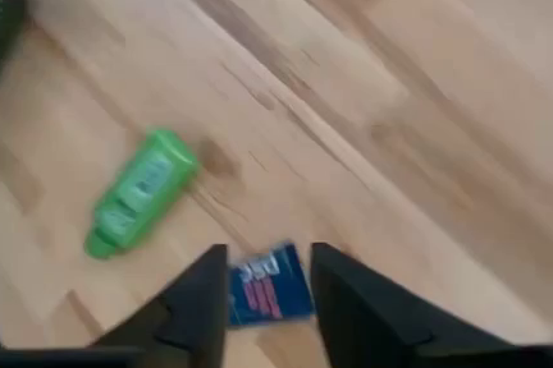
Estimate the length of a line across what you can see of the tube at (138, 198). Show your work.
True span ≈ 3.9 cm
Endpoints: (115, 181), (163, 216)
Span in the image = √((163 - 115)² + (216 - 181)²) = 59 px
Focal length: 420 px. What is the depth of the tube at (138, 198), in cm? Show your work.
Depth = focal length · true span / span in the image = 420 · 3.9 / 59 = 27.8 cm
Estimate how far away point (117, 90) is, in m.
0.298
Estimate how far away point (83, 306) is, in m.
0.318
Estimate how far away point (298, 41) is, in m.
0.251
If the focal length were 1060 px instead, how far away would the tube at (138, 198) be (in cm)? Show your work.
Depth = focal length · true span / span in the image = 1060 · 3.9 / 59 = 70.1 cm
